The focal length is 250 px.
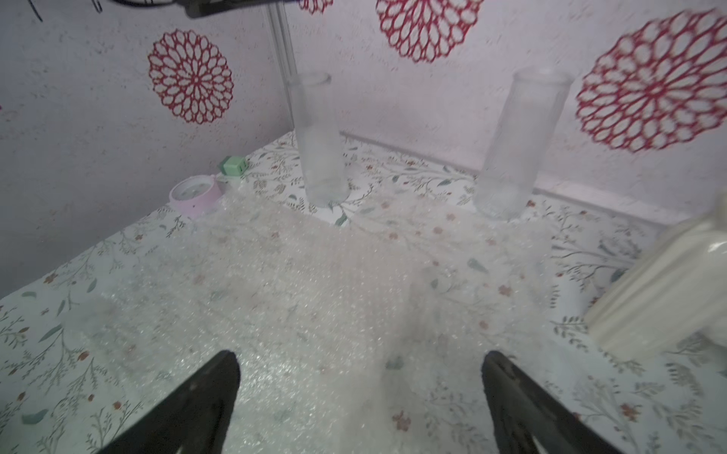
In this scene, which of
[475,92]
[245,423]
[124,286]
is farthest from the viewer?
[475,92]

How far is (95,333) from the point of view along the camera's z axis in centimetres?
33.6

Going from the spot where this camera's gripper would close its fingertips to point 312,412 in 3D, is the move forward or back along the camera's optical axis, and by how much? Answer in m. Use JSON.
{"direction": "forward", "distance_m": 0.166}

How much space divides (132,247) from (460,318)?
1.779 feet

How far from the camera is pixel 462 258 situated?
383 millimetres

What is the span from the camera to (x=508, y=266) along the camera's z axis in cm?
36.6

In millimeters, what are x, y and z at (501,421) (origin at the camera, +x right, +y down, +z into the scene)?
(47, 62, 85)

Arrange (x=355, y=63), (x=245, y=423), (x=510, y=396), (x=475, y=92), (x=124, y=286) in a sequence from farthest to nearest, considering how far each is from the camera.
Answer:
(x=355, y=63) → (x=475, y=92) → (x=124, y=286) → (x=245, y=423) → (x=510, y=396)

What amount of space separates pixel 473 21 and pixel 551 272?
39.9cm

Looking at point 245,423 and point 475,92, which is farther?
point 475,92

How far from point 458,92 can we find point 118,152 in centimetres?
67.6

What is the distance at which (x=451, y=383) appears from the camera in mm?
271

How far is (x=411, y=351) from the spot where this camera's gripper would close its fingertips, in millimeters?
228

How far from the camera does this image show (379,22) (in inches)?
20.33

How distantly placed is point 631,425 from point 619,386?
0.033 meters

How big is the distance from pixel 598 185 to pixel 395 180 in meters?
0.365

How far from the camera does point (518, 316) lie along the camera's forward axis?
31.6 cm

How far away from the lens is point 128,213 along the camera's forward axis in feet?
1.759

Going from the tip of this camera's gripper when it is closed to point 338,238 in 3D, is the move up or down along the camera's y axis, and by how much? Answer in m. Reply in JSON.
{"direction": "up", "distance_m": 0.027}

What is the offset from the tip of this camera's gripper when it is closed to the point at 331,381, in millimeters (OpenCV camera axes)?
(-32, 112, 184)

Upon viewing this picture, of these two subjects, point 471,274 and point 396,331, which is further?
point 471,274

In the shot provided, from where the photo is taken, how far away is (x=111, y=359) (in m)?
0.311

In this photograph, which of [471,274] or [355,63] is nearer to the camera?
[471,274]

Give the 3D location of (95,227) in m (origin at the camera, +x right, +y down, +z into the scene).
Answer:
(-0.524, 0.009, 0.502)

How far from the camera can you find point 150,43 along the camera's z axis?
18.66 inches

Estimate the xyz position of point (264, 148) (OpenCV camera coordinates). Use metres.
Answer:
(-0.247, -0.179, 0.658)

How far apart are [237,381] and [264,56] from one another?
75.1cm
